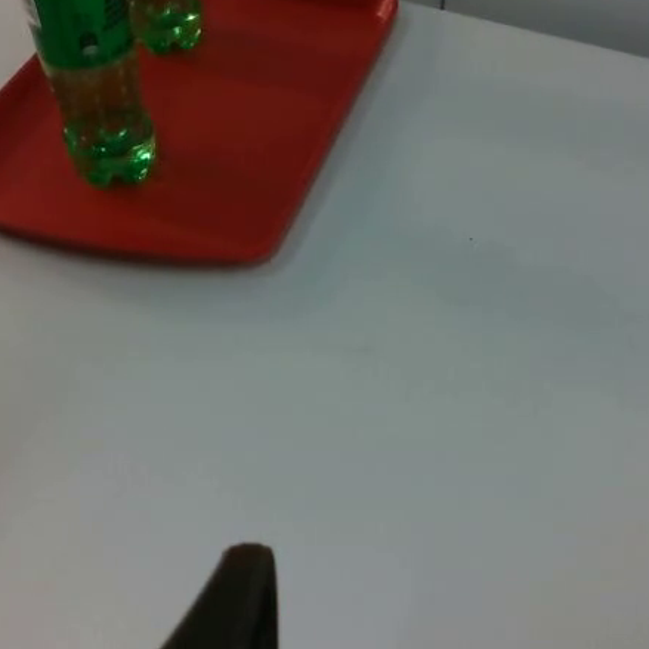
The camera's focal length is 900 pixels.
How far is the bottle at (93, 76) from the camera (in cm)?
56.9
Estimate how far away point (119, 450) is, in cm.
48.5
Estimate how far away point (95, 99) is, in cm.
58.3
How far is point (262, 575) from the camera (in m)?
0.10
